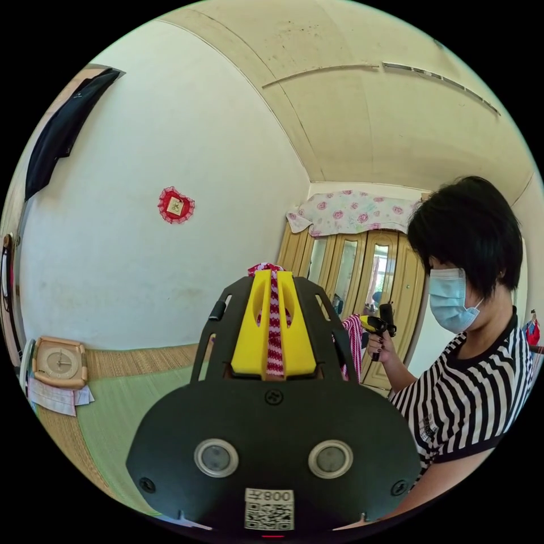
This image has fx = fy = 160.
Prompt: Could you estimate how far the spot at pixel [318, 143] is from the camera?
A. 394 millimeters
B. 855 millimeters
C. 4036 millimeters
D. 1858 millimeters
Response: D

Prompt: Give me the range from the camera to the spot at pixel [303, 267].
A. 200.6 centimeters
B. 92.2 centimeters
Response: A

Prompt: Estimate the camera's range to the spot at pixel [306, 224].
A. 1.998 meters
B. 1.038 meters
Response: A

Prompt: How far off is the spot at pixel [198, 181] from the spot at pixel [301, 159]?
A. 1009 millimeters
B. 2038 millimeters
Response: B

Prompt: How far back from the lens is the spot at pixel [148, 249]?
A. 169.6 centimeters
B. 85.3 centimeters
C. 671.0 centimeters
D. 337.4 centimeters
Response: B

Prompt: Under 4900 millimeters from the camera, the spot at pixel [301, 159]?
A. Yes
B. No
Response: A

